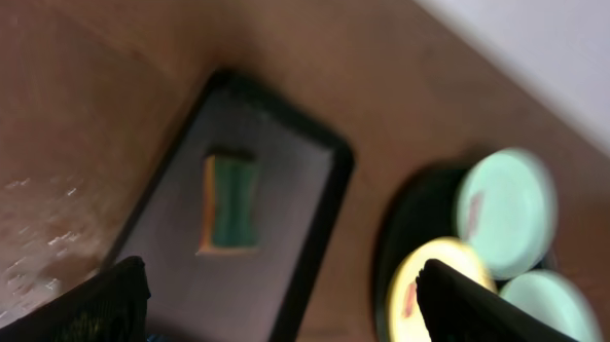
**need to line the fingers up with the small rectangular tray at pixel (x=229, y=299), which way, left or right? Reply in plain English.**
In this image, the small rectangular tray at pixel (x=229, y=299) sits on the gripper's left.

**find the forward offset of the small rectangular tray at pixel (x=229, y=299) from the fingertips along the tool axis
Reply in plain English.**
For the fingertips to be even with the small rectangular tray at pixel (x=229, y=299), the arm must advance 16.4 centimetres.

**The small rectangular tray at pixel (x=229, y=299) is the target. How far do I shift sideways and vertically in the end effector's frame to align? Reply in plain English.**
The in-plane displacement from the gripper axis to the small rectangular tray at pixel (x=229, y=299) amounts to 5.3 centimetres left and 19.9 centimetres down.

